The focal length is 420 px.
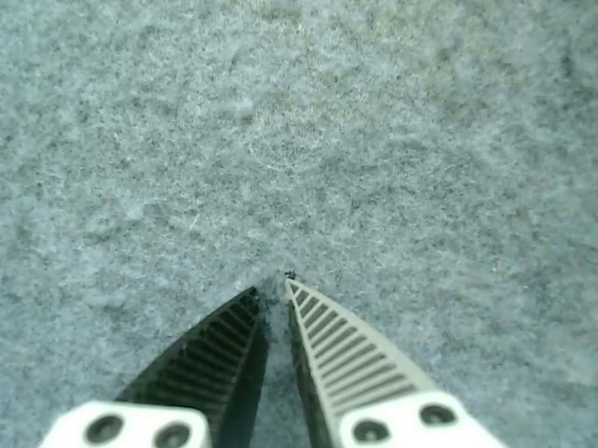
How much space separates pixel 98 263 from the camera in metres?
0.138

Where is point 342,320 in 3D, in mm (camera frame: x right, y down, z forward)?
(11, 24, 102)

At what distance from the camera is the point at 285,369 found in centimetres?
13.2

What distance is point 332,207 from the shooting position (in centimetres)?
13.4

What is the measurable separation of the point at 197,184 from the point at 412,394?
92 millimetres

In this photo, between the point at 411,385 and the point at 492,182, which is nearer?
the point at 411,385

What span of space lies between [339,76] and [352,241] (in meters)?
0.054

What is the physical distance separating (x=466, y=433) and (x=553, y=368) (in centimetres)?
7.8

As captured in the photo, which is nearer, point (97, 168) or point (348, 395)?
point (348, 395)

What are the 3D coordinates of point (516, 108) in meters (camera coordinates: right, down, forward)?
(0.068, -0.036, 0.132)

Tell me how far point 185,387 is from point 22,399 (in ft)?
0.285

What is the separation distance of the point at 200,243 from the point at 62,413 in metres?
0.070

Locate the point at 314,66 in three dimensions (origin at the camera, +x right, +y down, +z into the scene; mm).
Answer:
(5, -51, 138)

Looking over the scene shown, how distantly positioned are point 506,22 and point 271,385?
13.6 centimetres

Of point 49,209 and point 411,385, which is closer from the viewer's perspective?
point 411,385

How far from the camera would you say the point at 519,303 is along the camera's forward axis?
128 mm

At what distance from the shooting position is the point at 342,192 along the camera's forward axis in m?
0.134

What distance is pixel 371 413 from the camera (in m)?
0.071

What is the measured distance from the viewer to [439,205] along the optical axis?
13.2cm

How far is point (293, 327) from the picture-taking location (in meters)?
0.112

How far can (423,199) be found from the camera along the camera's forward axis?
0.132 metres
